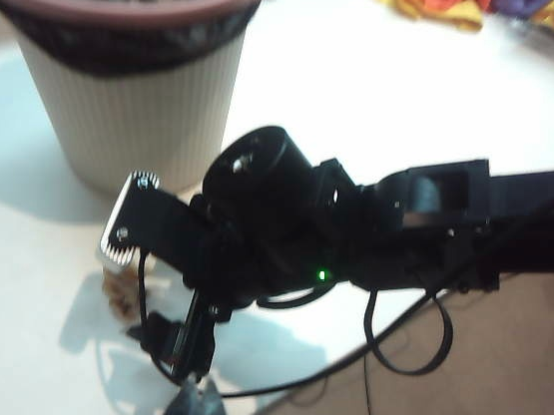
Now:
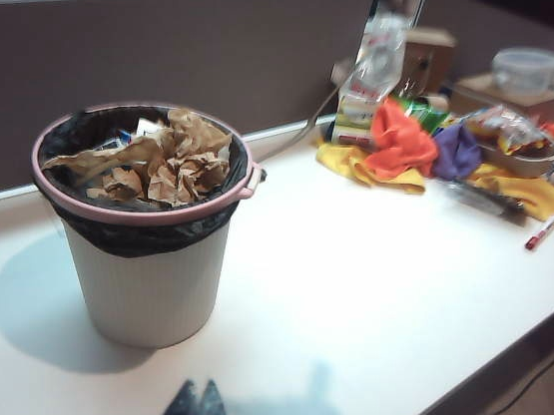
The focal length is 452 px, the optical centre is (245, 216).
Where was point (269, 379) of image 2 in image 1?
hidden
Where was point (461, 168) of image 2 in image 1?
[530, 1]
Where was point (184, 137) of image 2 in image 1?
out of view
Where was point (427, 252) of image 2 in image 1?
[477, 104]
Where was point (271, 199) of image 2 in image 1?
[291, 27]
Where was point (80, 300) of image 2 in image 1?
[55, 139]
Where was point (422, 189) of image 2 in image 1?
[478, 26]
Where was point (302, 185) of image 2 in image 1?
[332, 12]
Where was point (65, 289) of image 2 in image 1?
[36, 125]
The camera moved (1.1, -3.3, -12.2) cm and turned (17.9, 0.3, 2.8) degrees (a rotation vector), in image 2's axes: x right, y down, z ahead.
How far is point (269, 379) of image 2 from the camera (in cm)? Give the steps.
Match in image 1: hidden, so can't triangulate
Depth by eye ≈ 60.8 cm
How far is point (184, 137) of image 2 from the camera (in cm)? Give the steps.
Match in image 1: out of view, so can't triangulate
Depth by eye ≈ 50.1 cm
